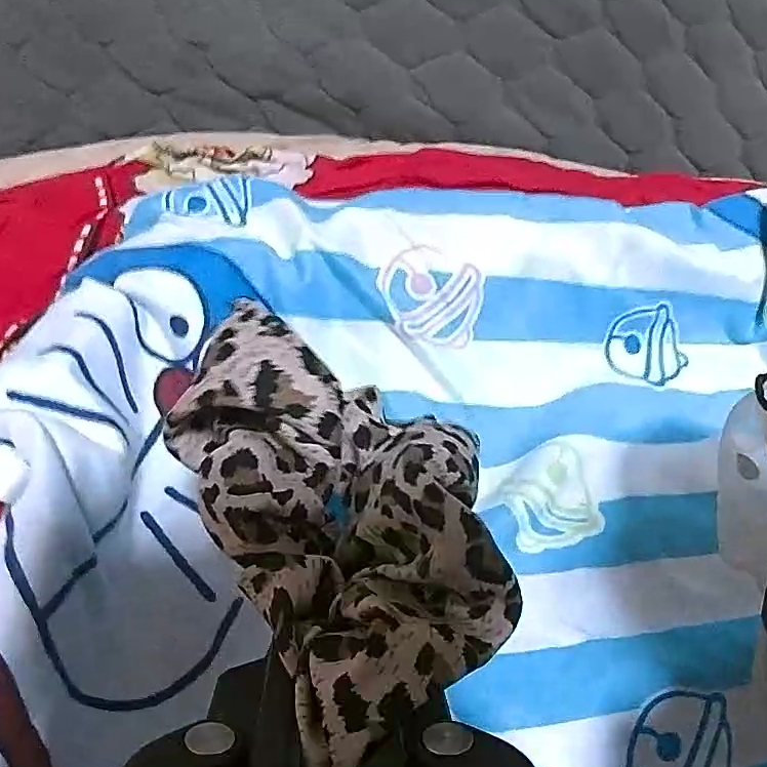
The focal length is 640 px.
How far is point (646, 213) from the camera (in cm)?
20.2
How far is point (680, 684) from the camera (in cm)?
14.1
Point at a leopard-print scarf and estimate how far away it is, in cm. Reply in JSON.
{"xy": [345, 526], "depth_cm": 10.4}
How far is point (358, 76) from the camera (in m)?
0.36
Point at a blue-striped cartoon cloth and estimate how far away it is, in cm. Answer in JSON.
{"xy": [602, 321], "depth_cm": 20.9}
